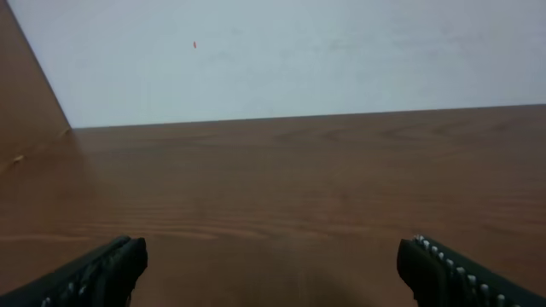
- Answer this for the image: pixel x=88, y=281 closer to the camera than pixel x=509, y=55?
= Yes.
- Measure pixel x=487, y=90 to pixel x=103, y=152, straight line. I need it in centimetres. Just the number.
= 79.3
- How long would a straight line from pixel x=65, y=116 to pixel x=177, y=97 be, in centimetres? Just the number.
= 29.1
